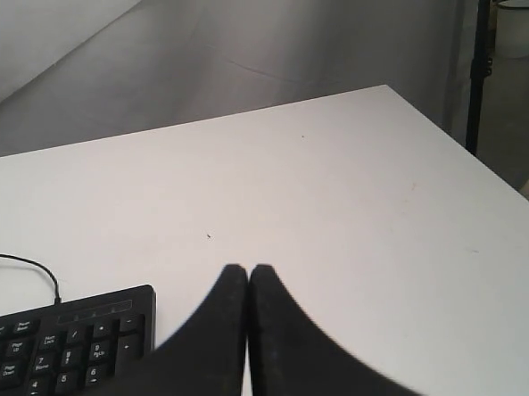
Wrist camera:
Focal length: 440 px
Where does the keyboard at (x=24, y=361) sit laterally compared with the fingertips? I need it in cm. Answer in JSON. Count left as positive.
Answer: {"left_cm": 15.5}
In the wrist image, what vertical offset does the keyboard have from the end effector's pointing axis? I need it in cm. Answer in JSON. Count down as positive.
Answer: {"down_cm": 14.8}
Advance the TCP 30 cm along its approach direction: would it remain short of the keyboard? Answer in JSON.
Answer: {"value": false}
